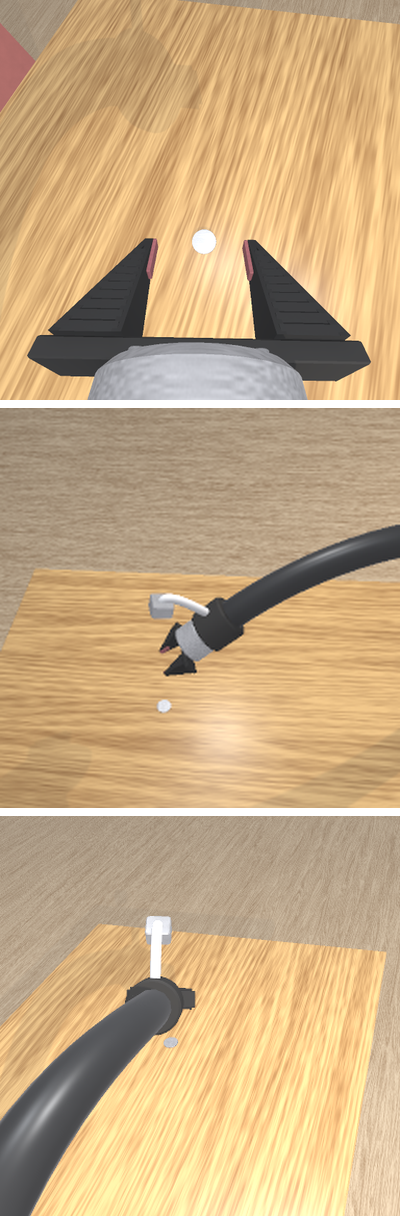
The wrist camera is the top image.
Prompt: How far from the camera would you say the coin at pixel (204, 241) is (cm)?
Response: About 22.5 cm.

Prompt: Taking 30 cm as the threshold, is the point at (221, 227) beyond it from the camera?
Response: no

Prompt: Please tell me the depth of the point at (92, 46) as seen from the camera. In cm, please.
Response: That's 33.6 cm.

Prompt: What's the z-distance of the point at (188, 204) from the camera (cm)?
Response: Estimated at 24.1 cm.

